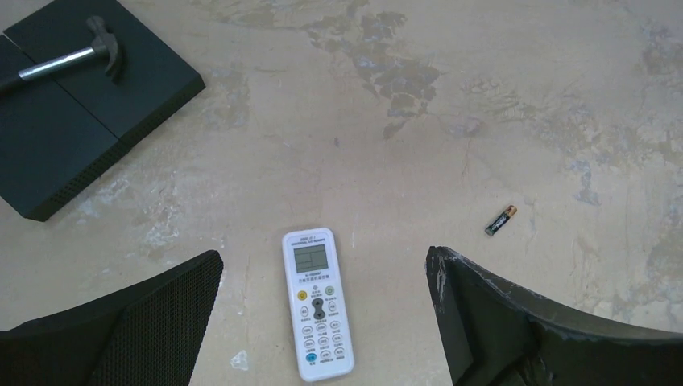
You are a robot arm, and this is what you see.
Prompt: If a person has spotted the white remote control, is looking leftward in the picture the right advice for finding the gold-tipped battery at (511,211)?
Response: No

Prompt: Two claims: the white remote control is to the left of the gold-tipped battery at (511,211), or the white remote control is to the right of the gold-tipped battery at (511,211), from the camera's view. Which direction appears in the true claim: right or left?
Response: Left

